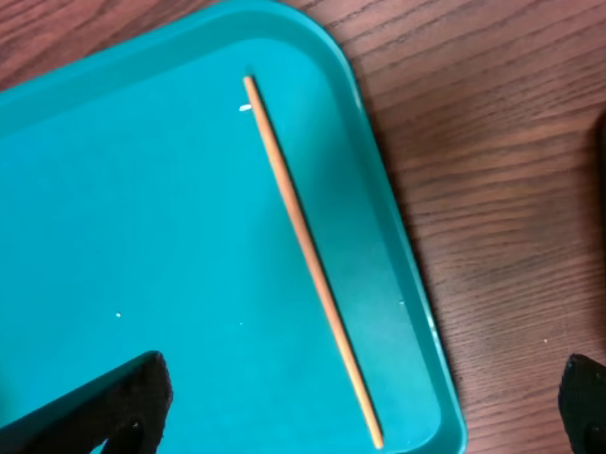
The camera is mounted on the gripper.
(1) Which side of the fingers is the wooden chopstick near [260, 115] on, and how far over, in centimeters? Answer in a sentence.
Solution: To be in line with the wooden chopstick near [260, 115], the fingertips should slide 5.2cm to the left.
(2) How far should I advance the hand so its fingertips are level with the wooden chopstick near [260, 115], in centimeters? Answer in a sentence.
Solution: The remaining forward travel before the fingers are even with the wooden chopstick near [260, 115] is 13.7cm.
